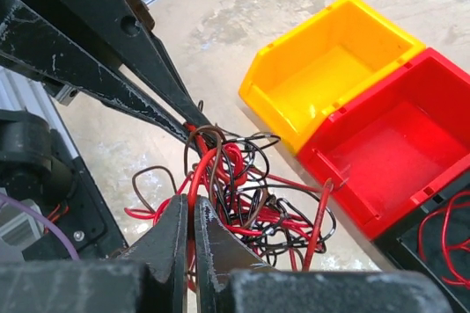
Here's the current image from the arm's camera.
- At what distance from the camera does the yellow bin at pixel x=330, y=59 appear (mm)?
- 482 mm
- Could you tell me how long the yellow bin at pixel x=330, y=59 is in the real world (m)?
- 0.182 m
